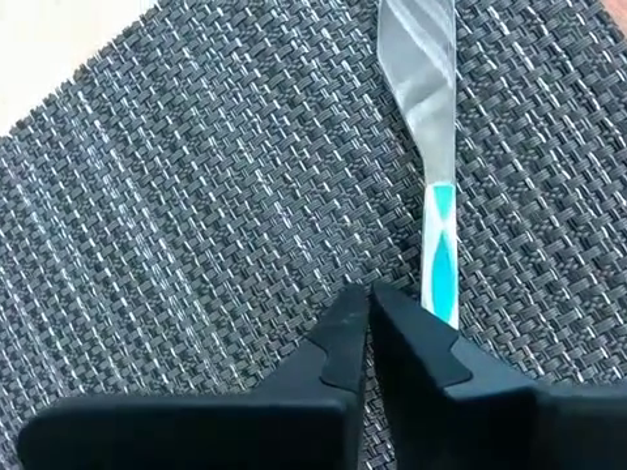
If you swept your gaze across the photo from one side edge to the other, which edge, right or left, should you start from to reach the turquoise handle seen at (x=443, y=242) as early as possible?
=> right
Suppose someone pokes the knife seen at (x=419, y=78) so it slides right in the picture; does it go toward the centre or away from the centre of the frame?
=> away from the centre
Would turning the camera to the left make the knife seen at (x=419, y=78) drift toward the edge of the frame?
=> yes
